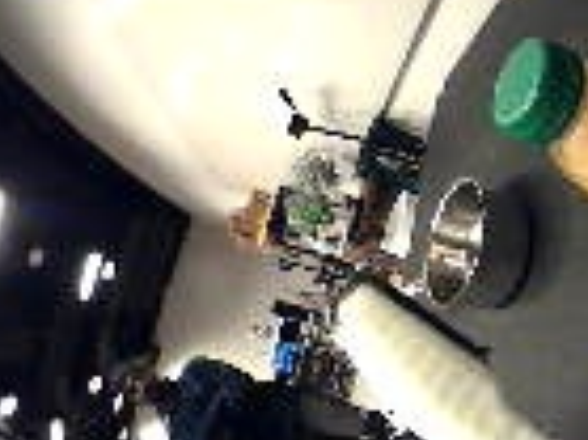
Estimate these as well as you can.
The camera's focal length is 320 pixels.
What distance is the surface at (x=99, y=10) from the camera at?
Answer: 1.218 metres
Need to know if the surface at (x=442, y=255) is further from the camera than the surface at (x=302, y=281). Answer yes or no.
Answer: no
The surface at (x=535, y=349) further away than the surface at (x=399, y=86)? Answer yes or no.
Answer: no
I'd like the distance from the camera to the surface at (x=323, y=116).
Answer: 1.474 metres
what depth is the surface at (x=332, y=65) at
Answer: 1.107 metres
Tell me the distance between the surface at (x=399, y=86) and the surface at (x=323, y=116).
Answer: 0.466 metres
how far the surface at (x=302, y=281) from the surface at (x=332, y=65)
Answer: 5.820 metres
